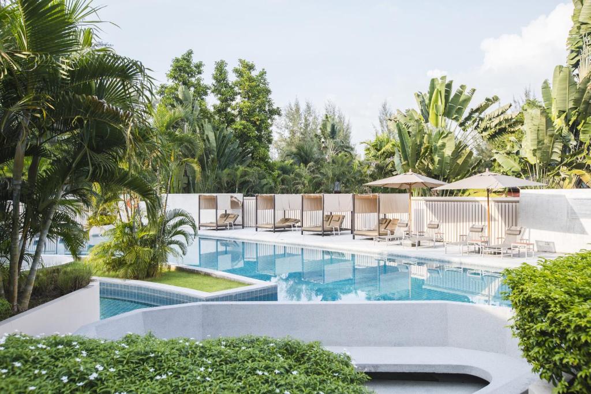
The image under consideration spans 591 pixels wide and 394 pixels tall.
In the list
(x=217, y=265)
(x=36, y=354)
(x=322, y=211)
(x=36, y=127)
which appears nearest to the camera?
(x=36, y=354)

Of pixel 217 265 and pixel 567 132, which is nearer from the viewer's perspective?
pixel 217 265

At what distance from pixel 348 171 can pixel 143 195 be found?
65.2 ft

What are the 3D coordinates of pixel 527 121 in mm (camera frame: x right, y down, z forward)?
(7280, -2375, 14609)

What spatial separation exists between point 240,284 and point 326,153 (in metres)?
23.9

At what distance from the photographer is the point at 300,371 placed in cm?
356

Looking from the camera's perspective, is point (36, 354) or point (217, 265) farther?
point (217, 265)

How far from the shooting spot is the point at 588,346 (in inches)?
107

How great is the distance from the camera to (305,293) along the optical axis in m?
9.33

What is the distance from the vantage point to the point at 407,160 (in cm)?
1862

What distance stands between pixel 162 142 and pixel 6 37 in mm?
2001

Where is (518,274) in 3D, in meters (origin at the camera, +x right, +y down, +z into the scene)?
(1.77, 0.61, 3.69)

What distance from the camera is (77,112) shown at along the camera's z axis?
4.98 meters

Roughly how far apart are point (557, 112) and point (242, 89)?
18.3 m

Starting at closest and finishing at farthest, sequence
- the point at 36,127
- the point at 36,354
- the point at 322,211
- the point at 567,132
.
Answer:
the point at 36,354, the point at 36,127, the point at 567,132, the point at 322,211

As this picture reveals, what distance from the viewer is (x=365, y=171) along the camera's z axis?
25.1m

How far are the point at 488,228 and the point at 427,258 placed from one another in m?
2.68

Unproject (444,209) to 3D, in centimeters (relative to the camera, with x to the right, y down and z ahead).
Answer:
(520, 44, 1620)

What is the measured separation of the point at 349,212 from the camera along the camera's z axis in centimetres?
2003

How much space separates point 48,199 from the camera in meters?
5.15

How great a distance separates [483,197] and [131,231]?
11149mm

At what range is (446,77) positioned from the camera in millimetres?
18625

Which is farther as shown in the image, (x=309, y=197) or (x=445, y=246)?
(x=309, y=197)
